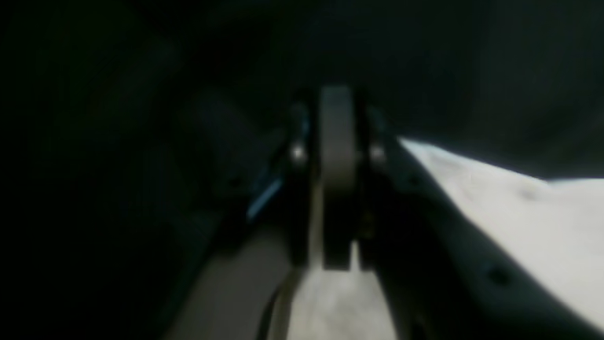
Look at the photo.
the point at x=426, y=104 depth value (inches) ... 8.8
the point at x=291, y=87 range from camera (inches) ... 8.5
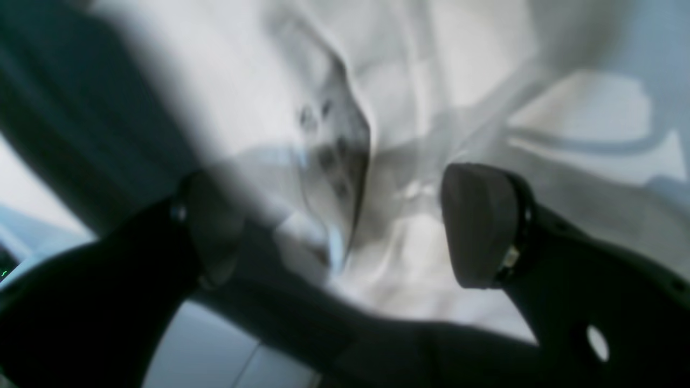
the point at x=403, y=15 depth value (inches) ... 3.7
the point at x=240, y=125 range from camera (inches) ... 5.1
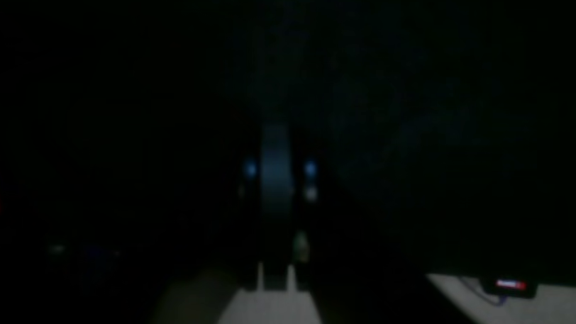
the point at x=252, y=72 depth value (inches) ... 4.6
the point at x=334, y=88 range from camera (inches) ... 4.5
